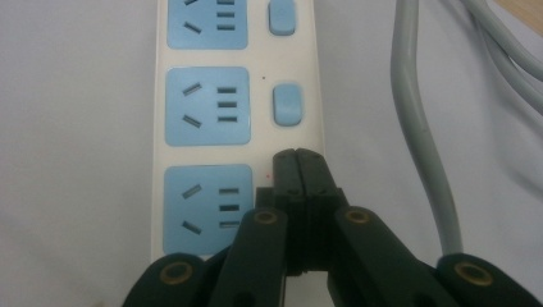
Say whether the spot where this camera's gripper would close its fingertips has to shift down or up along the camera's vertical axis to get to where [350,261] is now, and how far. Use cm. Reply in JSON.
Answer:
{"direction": "down", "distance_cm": 1.8}

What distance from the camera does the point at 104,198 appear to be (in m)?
0.13

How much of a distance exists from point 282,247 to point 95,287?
111mm

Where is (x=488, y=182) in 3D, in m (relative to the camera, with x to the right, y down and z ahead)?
(0.125, 0.017, 0.158)

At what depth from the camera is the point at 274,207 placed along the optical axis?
0.08 m

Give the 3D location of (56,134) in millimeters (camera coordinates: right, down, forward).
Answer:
(-103, -9, 133)

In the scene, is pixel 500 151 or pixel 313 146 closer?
pixel 313 146

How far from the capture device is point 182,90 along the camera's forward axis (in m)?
0.12

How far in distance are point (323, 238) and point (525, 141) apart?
16.7cm

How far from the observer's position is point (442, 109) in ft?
0.53

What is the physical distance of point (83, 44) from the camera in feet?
0.47

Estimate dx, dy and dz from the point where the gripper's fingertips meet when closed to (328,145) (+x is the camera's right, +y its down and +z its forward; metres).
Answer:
(0.022, -0.011, 0.037)

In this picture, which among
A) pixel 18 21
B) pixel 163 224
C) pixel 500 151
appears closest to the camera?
pixel 163 224

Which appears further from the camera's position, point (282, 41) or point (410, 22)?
point (282, 41)

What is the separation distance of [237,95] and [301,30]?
43 millimetres

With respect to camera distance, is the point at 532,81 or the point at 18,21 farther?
the point at 532,81

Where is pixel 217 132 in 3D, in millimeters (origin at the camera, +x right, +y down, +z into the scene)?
(-22, -8, 113)

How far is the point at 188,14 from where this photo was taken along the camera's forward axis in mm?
121

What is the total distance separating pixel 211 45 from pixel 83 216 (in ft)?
0.32

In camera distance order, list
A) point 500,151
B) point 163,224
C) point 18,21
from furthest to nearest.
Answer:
1. point 500,151
2. point 18,21
3. point 163,224

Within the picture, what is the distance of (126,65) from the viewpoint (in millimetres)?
143

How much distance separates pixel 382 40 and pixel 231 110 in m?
0.11

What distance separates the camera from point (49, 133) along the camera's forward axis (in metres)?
0.13

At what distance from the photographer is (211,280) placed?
60mm

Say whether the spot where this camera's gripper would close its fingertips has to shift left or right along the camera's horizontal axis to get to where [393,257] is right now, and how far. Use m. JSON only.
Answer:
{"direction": "right", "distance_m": 0.016}

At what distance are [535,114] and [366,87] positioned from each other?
0.11m

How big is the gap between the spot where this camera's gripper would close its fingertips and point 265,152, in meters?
0.01
